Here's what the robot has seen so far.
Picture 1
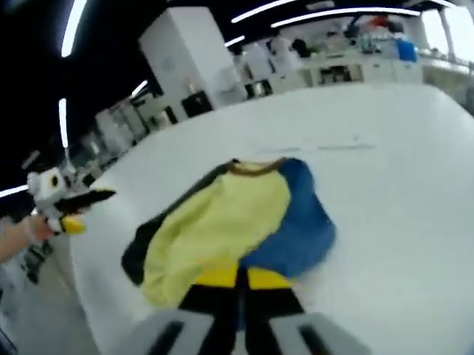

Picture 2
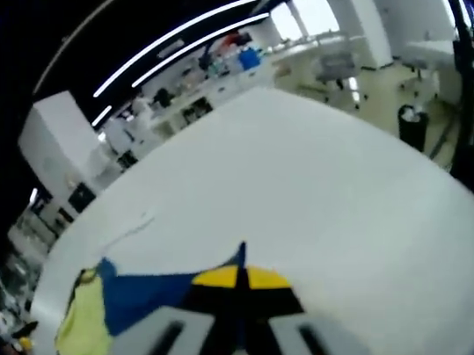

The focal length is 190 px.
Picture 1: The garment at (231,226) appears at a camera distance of 280 mm.
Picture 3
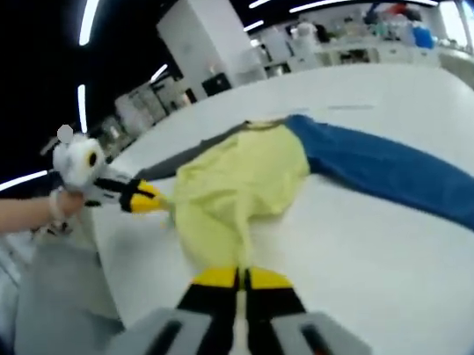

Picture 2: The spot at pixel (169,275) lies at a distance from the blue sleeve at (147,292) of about 49 mm.
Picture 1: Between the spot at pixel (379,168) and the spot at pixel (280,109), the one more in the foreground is the spot at pixel (379,168).
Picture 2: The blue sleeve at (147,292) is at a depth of 212 mm.
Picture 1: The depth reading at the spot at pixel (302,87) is 2013 mm.
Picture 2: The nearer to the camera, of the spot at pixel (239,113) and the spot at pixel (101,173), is the spot at pixel (239,113).
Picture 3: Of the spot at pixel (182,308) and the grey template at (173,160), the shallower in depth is the spot at pixel (182,308).
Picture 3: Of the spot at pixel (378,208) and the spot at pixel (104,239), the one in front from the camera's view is the spot at pixel (378,208).
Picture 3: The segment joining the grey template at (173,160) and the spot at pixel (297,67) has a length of 2172 mm.
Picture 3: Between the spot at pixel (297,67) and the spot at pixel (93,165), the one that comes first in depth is the spot at pixel (93,165).
